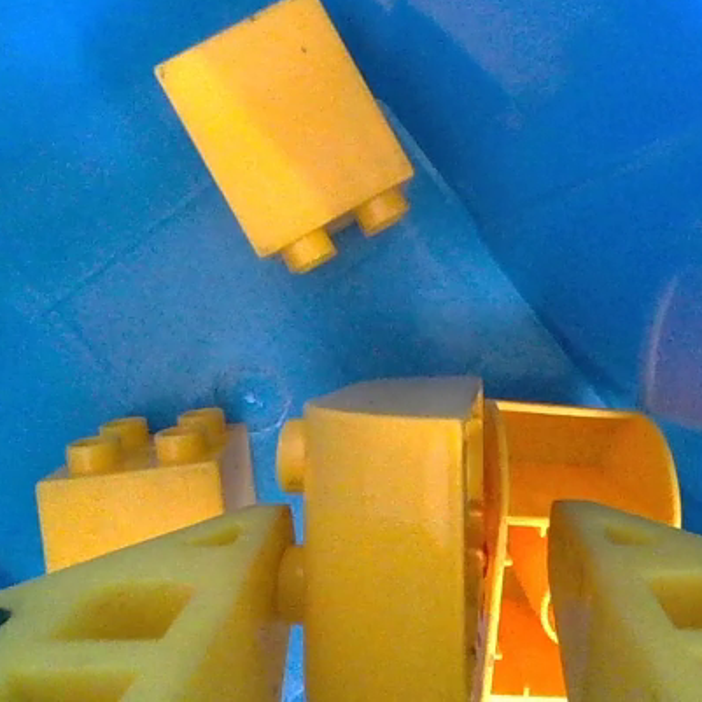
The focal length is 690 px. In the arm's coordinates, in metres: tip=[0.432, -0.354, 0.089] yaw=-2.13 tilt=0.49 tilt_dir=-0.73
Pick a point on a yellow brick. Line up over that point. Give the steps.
Yellow brick: at (279, 111)
Where the gripper would land: (419, 541)
Gap right in the image ≈ -0.021 m
Gap up in the image ≈ 0.066 m
Image right, in the arm's axes = (cos(yaw), sin(yaw)) = (cos(-2.13), sin(-2.13)) = (-0.531, -0.848)
Image up, in the arm's axes = (-sin(yaw), cos(yaw)) = (0.848, -0.531)
Move = gap right × image right + gap up × image up = -0.021 × (-0.531, -0.848) + 0.066 × (0.848, -0.531) = (0.067, -0.017) m
New position = tip + move = (0.432, -0.354) + (0.067, -0.017) = (0.499, -0.371) m
Length of the move = √(0.067² + (-0.017)²) = 0.069 m
Lined up before the move (within 0.02 m)? 0.069 ≥ 0.02, so no
